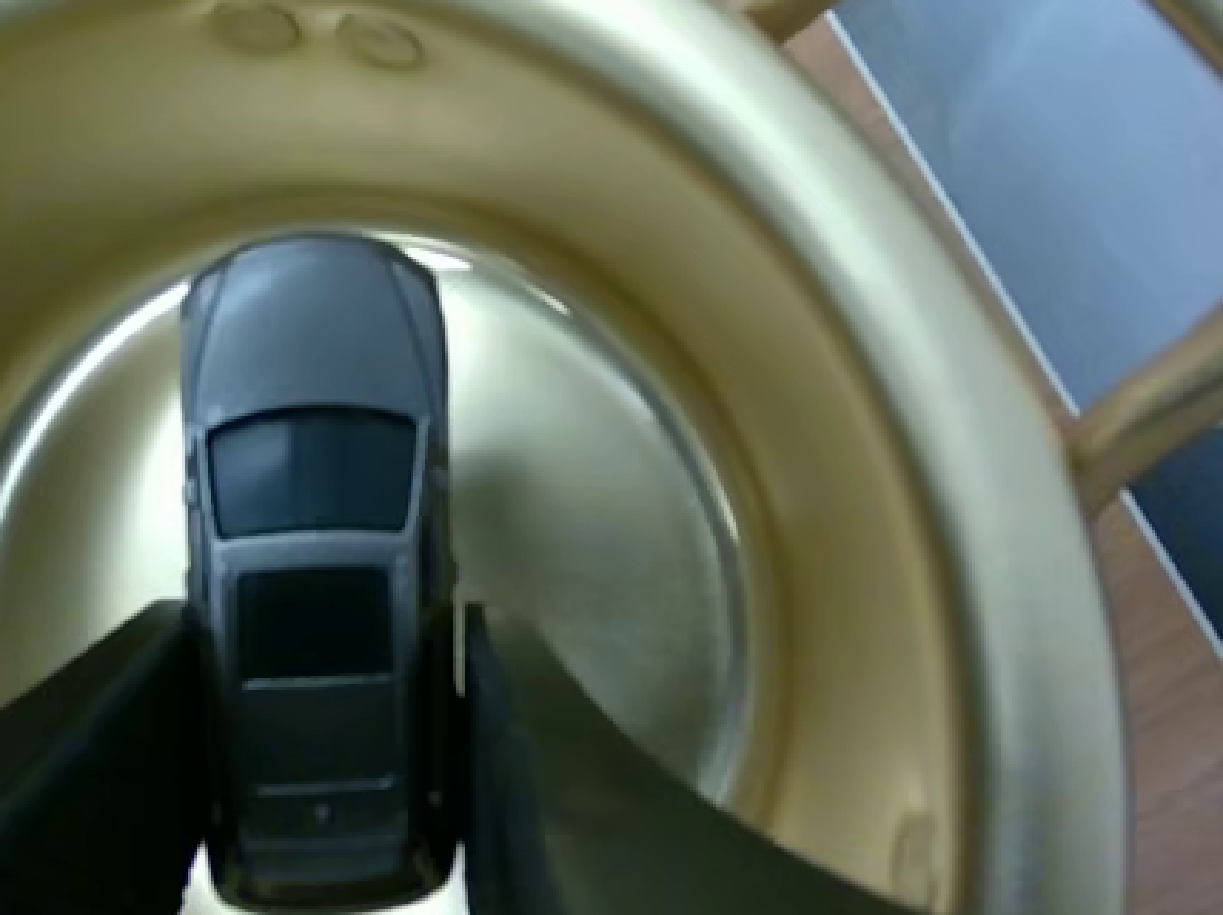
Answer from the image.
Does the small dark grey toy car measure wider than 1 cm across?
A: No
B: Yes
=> B
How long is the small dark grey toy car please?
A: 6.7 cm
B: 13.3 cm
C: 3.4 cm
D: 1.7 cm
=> A
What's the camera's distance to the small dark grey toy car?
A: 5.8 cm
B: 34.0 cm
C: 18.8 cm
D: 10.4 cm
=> D
